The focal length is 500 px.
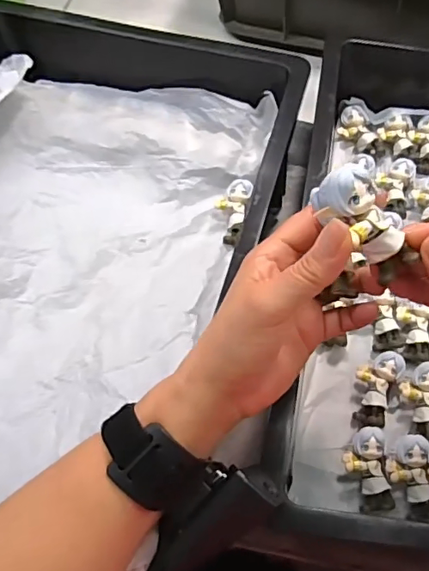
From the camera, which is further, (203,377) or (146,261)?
(146,261)

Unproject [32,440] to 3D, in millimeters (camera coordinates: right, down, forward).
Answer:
(-125, 114, 375)

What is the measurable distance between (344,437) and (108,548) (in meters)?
0.203

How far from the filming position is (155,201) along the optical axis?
1.624ft

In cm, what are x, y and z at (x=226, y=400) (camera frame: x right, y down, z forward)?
(0.7, 5.9, 24.8)

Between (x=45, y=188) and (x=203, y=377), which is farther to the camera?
(x=45, y=188)

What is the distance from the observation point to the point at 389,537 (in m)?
0.266

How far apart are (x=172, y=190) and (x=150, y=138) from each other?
5.1cm

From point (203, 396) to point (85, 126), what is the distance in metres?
0.351

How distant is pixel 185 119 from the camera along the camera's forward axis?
1.673 feet

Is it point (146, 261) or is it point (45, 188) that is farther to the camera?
point (45, 188)

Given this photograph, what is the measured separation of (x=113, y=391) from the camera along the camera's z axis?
368 mm

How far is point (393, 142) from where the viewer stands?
0.498 m

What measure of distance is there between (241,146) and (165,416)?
316 mm

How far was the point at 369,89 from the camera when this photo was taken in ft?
1.671

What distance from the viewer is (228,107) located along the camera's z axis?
49.7 centimetres

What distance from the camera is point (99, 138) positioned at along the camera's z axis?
20.23 inches

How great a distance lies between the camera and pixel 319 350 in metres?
0.412

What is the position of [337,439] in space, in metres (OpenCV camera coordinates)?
(0.097, 0.123, 0.374)

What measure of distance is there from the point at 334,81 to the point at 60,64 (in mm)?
268

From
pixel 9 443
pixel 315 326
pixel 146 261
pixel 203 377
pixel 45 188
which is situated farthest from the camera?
pixel 45 188

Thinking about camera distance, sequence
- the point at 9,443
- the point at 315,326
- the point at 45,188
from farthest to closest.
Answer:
the point at 45,188, the point at 9,443, the point at 315,326

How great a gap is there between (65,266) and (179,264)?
0.307ft
